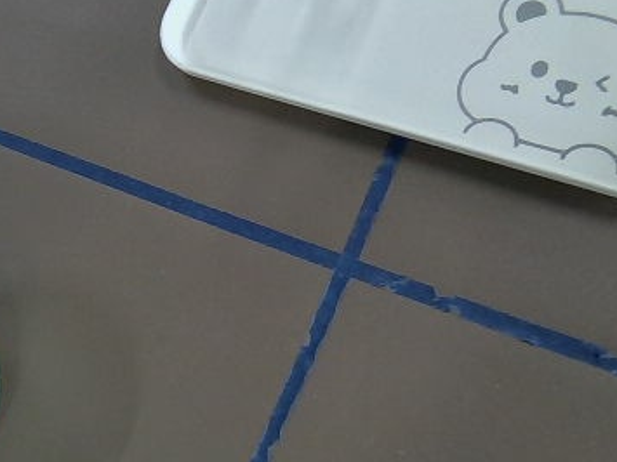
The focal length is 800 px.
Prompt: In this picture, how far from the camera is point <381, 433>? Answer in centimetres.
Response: 39.5 cm from the camera.

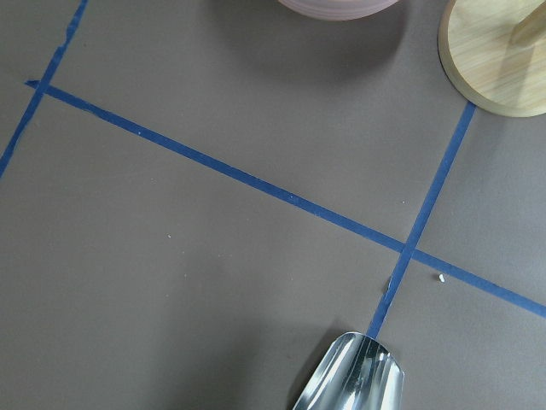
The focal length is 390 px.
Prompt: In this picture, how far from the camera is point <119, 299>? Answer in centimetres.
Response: 38.0 cm from the camera.

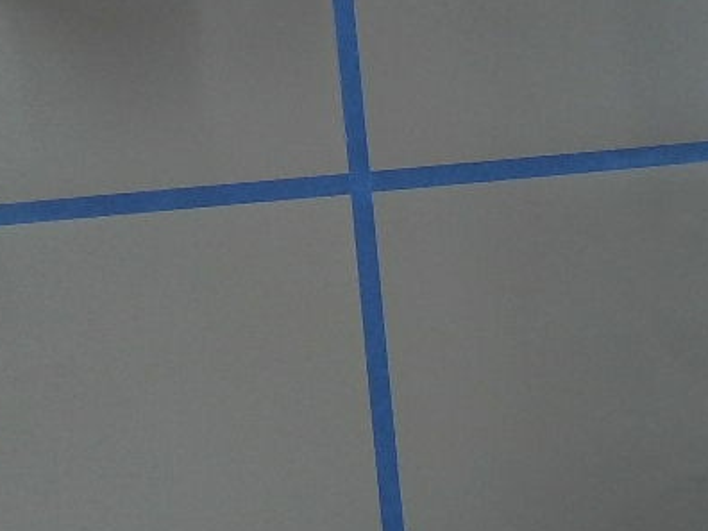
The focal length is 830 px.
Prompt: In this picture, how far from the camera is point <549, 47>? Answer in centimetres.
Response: 39.2 cm from the camera.

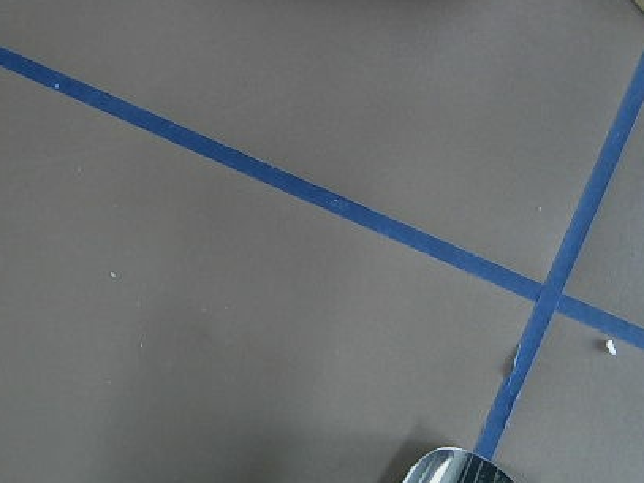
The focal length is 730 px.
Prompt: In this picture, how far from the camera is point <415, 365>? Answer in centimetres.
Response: 38.4 cm from the camera.

